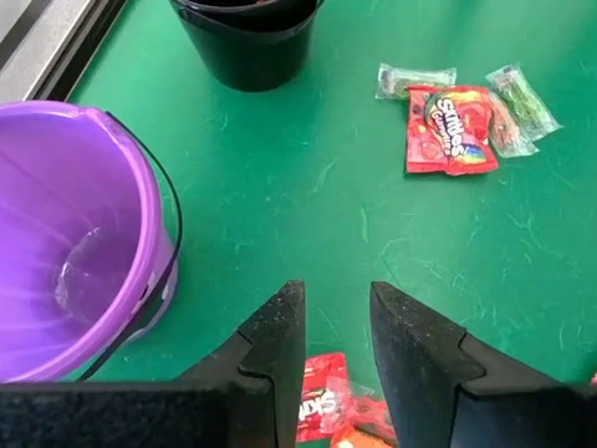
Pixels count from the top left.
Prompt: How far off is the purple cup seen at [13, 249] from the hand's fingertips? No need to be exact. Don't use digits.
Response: Thirty centimetres

